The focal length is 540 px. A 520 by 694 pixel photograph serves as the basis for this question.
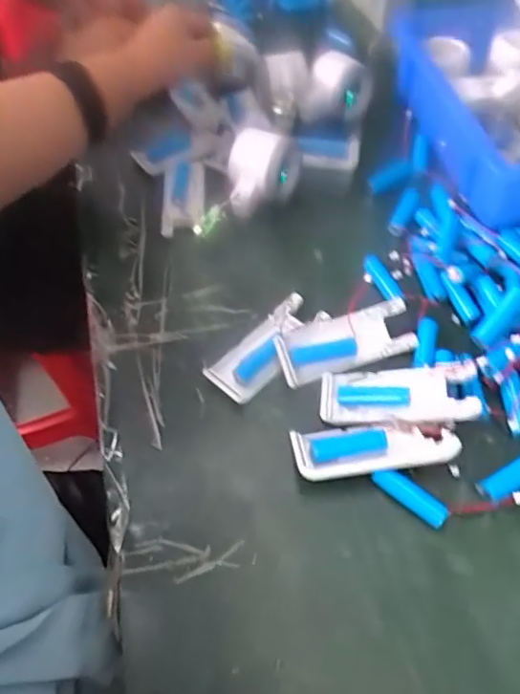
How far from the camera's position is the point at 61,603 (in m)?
0.30

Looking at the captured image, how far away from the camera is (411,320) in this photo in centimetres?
41.7

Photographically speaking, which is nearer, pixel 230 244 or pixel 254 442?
pixel 254 442

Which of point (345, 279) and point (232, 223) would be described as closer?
point (345, 279)

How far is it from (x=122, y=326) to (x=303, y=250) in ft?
0.56

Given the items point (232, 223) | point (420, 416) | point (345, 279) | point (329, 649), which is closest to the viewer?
point (329, 649)

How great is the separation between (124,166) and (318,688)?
506mm

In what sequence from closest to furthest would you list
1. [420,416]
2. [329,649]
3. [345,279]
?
[329,649], [420,416], [345,279]

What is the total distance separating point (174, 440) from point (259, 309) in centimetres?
13.0

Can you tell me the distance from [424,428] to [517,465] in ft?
0.20

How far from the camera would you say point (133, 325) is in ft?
1.48

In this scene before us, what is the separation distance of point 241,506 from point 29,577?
0.13 m

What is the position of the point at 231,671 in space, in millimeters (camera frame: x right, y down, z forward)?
(-16, 183, 303)

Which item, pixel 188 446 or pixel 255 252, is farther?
pixel 255 252

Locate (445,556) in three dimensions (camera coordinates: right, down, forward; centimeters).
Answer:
(11.4, 12.8, 32.9)

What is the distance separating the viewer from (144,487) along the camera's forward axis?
366 millimetres

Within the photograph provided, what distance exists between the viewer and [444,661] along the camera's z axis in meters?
0.30

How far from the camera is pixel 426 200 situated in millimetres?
485

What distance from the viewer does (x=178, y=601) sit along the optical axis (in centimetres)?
32.1

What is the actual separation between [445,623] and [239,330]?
24.6 cm

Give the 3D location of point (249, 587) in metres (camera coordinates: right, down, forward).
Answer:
(-0.006, 0.146, 0.326)

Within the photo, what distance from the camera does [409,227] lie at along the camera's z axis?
48.5cm

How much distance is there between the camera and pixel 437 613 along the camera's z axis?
0.31 meters
